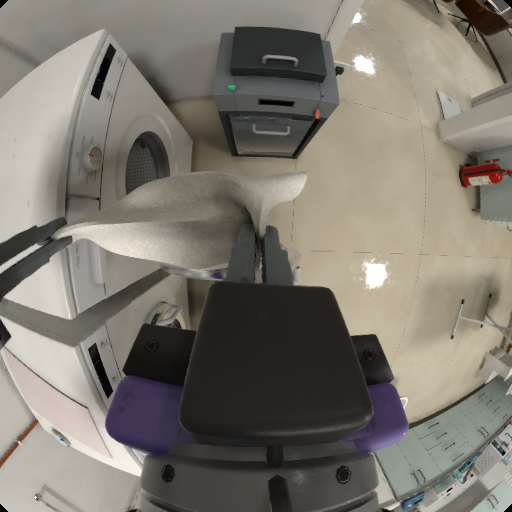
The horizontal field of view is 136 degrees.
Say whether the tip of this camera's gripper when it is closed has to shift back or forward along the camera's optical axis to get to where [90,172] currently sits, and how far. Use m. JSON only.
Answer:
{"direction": "forward", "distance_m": 0.141}

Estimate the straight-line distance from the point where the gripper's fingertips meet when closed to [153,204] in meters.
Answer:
0.10

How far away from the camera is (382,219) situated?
3.604 ft

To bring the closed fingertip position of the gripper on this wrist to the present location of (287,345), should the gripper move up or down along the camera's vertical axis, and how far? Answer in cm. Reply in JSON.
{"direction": "down", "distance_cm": 3.3}

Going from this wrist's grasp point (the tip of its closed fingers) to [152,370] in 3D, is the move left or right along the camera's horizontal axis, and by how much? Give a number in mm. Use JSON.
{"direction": "left", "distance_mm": 30}

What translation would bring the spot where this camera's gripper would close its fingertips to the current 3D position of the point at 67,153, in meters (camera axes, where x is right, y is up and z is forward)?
(-0.324, 0.158, 0.068)

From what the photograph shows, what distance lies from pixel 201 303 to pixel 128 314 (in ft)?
2.14

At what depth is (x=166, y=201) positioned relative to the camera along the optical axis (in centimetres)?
17.1

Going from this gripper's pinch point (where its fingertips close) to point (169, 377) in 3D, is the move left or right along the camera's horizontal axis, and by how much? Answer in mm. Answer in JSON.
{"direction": "left", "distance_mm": 25}

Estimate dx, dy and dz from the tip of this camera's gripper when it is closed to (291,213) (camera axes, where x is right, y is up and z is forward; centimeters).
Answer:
(18.2, 20.3, 91.8)

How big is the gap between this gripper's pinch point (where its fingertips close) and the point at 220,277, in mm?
305

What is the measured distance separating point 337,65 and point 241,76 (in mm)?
546

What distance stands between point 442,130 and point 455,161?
0.28 metres

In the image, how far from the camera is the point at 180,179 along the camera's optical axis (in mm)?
168

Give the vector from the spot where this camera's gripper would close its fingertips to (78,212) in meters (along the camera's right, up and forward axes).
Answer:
(-0.325, 0.062, 0.124)

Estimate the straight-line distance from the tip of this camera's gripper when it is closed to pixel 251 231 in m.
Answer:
0.02

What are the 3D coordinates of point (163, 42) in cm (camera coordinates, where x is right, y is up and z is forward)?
(-35.5, 82.0, 47.5)

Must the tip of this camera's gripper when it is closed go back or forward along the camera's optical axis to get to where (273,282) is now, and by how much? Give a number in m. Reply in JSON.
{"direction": "back", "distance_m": 0.064}

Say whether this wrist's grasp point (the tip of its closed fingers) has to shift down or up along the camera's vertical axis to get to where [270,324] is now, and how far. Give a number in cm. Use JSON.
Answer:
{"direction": "down", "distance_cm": 3.0}

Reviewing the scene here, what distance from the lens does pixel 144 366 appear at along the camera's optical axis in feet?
0.16
